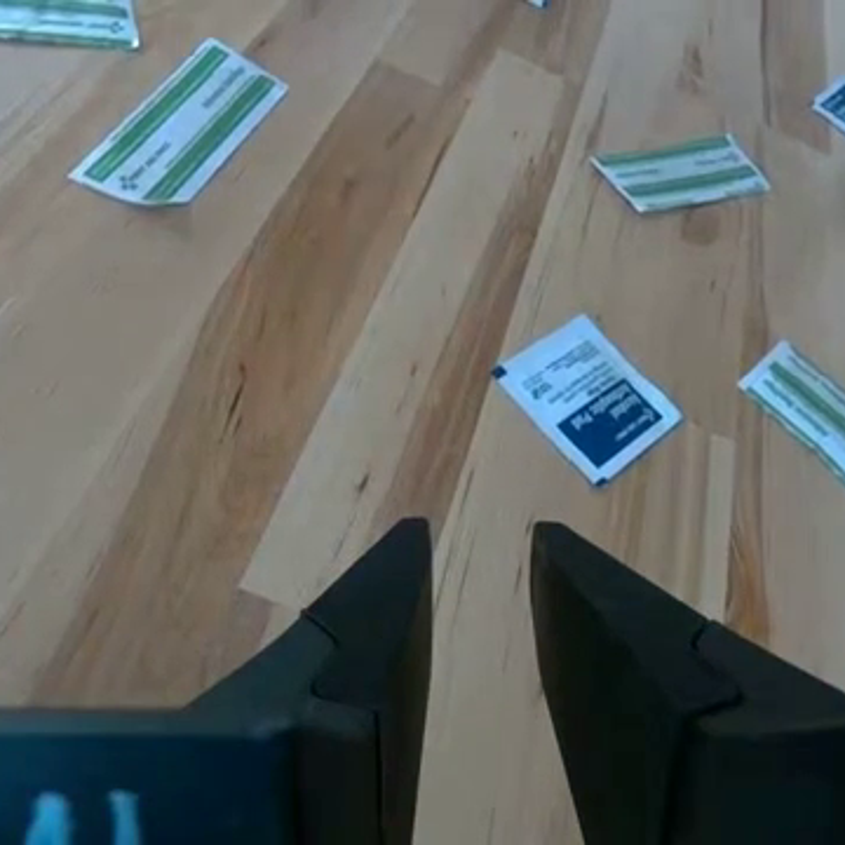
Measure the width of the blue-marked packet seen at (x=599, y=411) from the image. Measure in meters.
0.051 metres
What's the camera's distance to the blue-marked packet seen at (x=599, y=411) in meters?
0.250 metres
